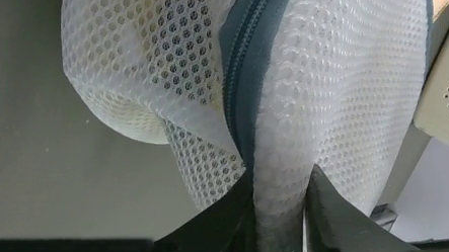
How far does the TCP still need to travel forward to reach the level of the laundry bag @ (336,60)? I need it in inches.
0.6
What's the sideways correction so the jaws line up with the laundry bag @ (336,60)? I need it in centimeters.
right 1.7
